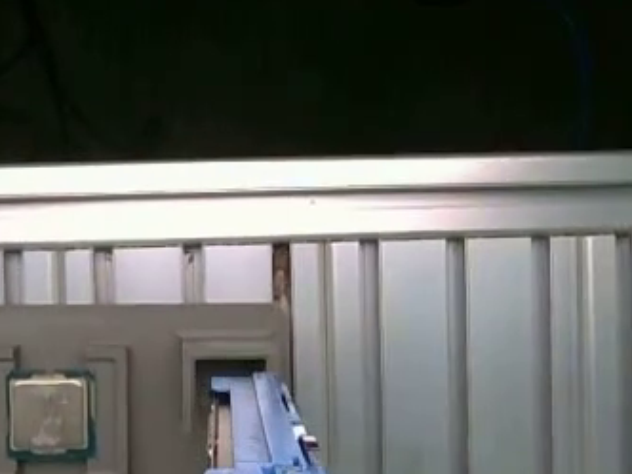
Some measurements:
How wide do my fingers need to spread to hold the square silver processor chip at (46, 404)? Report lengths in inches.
1.4 inches.
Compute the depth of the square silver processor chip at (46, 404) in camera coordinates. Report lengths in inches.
12.4 inches.
